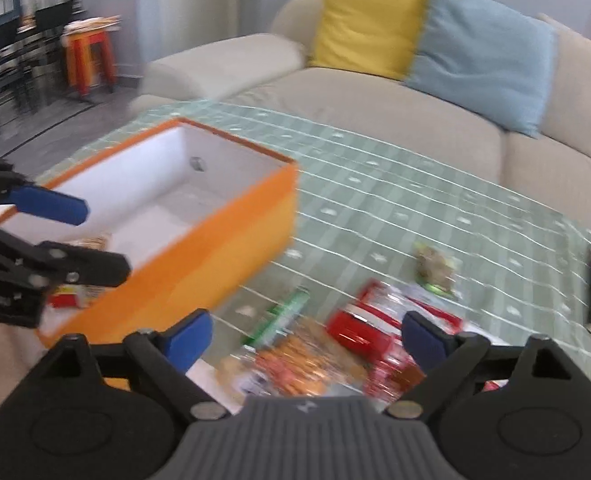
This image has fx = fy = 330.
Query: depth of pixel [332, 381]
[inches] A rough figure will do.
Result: approximately 11 in
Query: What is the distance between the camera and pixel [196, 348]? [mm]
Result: approximately 112 mm
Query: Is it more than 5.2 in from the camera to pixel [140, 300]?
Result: yes
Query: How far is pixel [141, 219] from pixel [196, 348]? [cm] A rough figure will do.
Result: approximately 38 cm
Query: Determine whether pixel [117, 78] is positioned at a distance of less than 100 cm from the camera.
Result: no
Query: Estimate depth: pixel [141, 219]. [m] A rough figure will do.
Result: approximately 0.44 m
